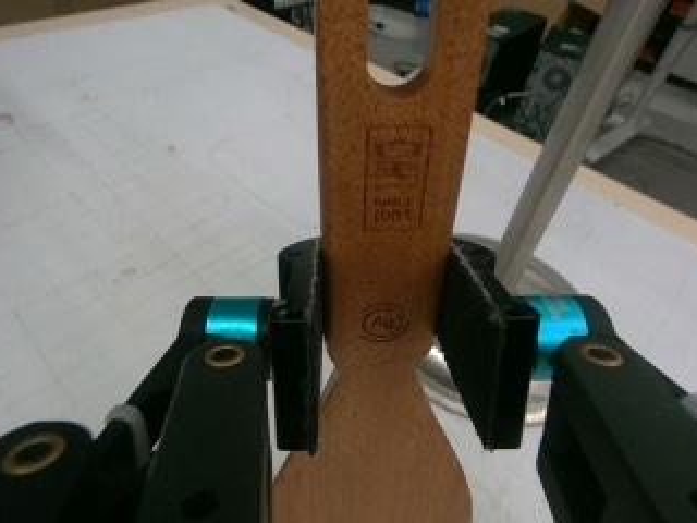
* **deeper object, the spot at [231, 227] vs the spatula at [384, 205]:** The spot at [231, 227]
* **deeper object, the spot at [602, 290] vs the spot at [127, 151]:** The spot at [127, 151]
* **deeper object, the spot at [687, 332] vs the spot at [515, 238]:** The spot at [687, 332]
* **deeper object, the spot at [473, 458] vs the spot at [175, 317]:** The spot at [175, 317]
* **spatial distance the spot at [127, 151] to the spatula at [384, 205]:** 0.370 m
